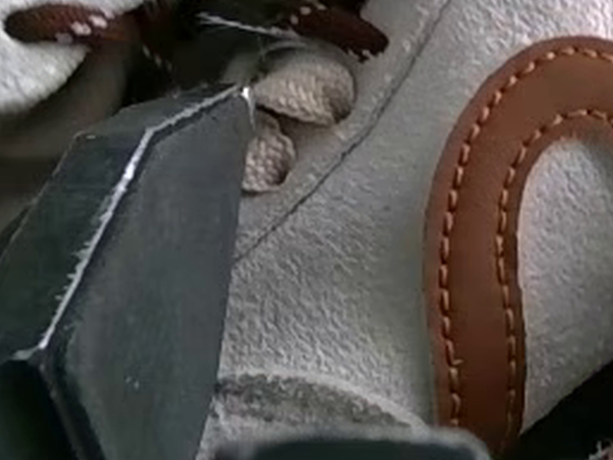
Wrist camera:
For this image, determine the depth of the surface at (x=184, y=396). Use a full sentence.
The surface at (x=184, y=396) is at a depth of 3.3 inches.
Is the surface at (x=547, y=318) less than 9 inches out from the lens?
yes
Give the depth of the surface at (x=101, y=127) relative to the camera. Use a full sentence.
The surface at (x=101, y=127) is at a depth of 3.4 inches.
Which one is more in the foreground, the surface at (x=413, y=189) or the surface at (x=132, y=139)? Use a full sentence.
Comparing the surface at (x=413, y=189) and the surface at (x=132, y=139), the smaller distance from the camera belongs to the surface at (x=132, y=139).
How far away does the surface at (x=583, y=230) sit from the point where this was shot? Use a full sentence.
The distance from the camera to the surface at (x=583, y=230) is 4.0 inches.
Find the real distance, not the image one, between the surface at (x=132, y=139) and the surface at (x=261, y=86). Use a full sentence.
The estimated distance from the surface at (x=261, y=86) to the surface at (x=132, y=139) is 1.5 inches.
The surface at (x=184, y=396) from the surface at (x=413, y=189), distance? Use a full sentence.
As the crow flies, the surface at (x=184, y=396) to the surface at (x=413, y=189) is 1.4 inches.
Between the surface at (x=101, y=127) and the surface at (x=547, y=318), what's the distance? Use a full sentence.
The estimated distance from the surface at (x=547, y=318) to the surface at (x=101, y=127) is 2.0 inches.
